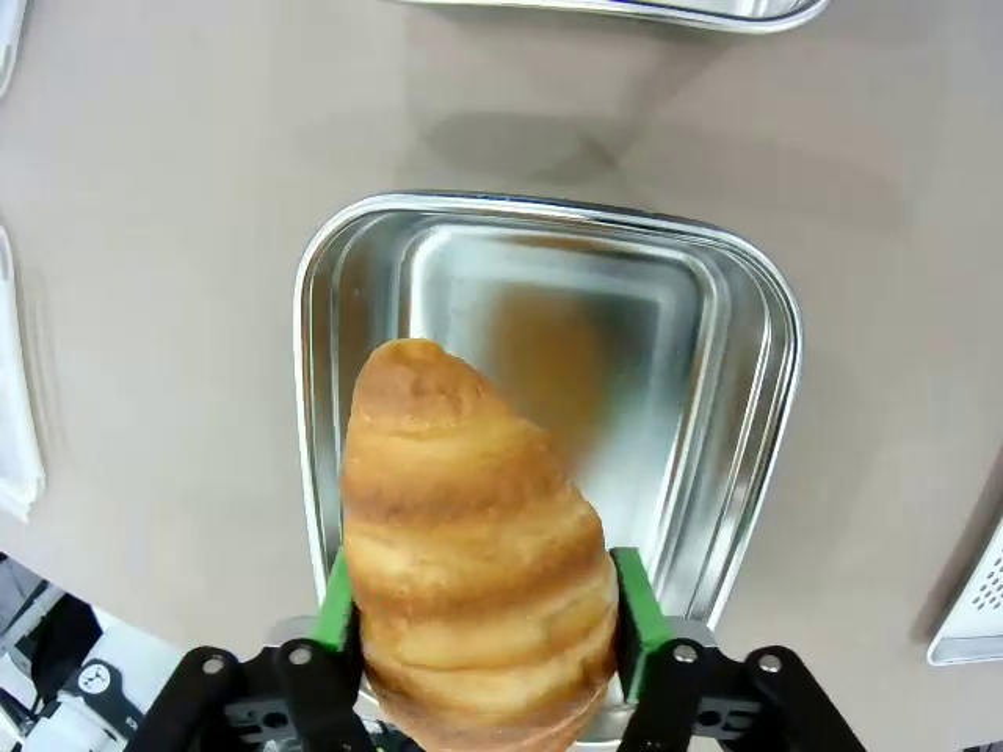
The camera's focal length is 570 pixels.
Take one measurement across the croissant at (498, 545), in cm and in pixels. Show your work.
Physical size ≈ 5.1 cm
Edges: (342, 545), (604, 545)
Size in the image = 604 − 342 = 262 px
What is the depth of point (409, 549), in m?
0.097
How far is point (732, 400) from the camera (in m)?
0.170
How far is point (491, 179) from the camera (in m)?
0.170
